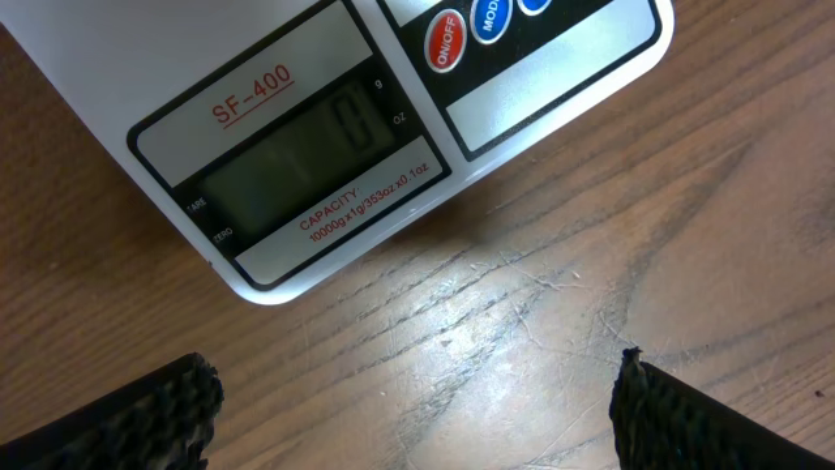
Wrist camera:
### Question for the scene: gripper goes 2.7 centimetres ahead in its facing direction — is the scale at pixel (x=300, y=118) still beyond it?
yes

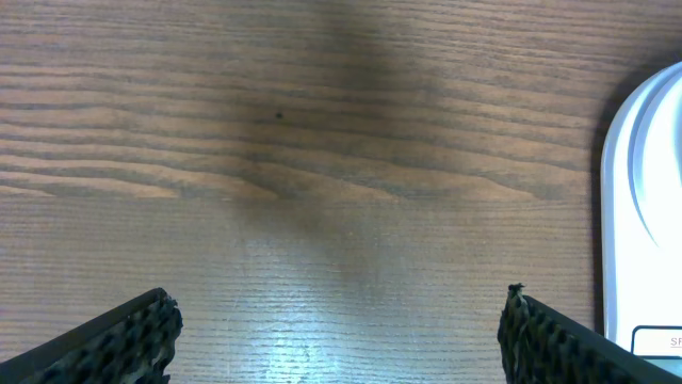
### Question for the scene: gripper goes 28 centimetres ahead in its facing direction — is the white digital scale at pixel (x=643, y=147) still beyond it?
no

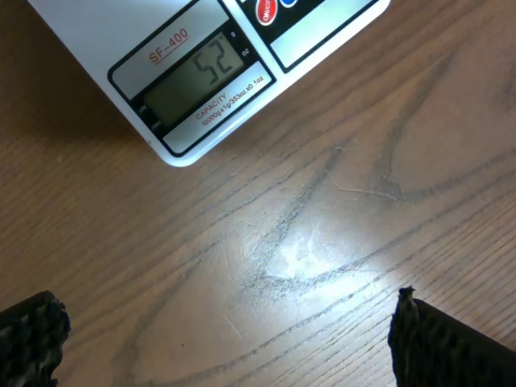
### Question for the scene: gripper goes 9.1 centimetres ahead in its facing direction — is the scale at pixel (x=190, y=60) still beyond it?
yes

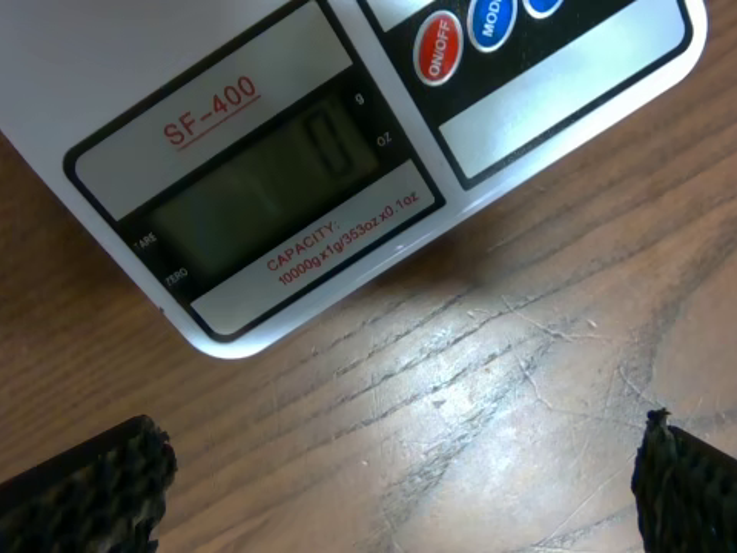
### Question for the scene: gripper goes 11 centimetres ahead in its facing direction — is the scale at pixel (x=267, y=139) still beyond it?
no

